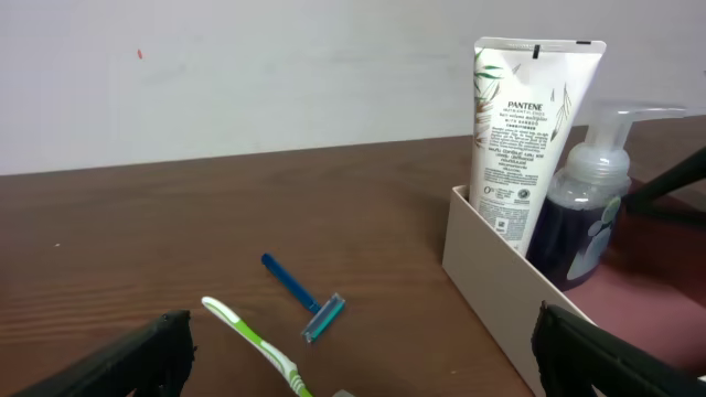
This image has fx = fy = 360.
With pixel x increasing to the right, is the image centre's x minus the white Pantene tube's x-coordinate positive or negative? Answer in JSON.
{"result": "negative"}
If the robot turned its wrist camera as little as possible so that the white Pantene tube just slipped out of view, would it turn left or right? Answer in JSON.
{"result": "left"}
